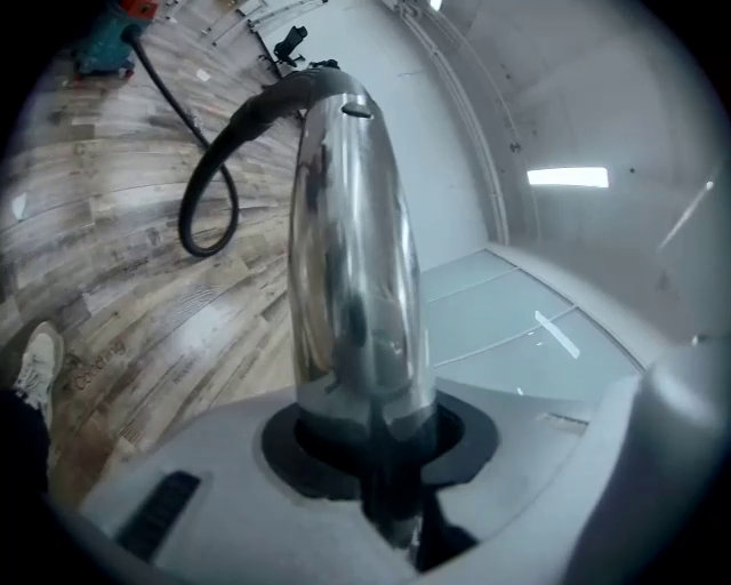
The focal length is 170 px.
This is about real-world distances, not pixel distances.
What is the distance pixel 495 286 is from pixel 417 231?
178.9 centimetres

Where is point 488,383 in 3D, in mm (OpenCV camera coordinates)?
(977, 757, 1181)

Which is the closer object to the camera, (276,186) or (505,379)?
(505,379)

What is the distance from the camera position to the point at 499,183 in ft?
7.507

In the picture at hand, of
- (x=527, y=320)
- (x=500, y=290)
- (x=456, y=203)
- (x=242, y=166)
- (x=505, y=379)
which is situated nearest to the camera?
(x=242, y=166)

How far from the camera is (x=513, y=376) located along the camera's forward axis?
1.108 meters

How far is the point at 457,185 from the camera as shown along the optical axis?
2.814m

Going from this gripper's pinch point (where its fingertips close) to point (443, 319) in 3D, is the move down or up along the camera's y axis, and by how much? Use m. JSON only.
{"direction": "down", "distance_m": 0.289}

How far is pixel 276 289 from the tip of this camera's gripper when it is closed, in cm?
106.8

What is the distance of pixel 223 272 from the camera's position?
67.2 centimetres

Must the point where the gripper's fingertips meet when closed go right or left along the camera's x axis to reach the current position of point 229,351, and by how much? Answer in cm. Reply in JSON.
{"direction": "left", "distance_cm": 60.6}

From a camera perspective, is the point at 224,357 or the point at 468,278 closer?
the point at 224,357

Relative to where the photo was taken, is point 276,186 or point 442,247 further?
point 442,247

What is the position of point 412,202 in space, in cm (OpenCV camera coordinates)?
(80.0, -170.0, 302.0)

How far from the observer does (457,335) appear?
1771 millimetres

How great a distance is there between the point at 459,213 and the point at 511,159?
1479mm

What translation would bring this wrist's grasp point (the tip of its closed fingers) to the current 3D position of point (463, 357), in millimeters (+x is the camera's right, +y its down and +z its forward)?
(894, 579, 1409)

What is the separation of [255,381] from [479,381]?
5.248ft

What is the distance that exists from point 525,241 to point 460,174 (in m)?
1.804

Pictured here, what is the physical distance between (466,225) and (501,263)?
3.671 ft

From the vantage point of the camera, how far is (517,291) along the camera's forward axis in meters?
1.824

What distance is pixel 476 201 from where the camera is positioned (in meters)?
2.919

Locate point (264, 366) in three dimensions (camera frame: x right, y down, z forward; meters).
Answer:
(-0.520, 0.363, 0.735)

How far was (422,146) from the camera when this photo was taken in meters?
2.536

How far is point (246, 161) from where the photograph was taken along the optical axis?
3.092 ft

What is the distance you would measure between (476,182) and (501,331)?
2.948 meters

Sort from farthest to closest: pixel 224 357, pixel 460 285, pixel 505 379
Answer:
pixel 460 285 → pixel 505 379 → pixel 224 357
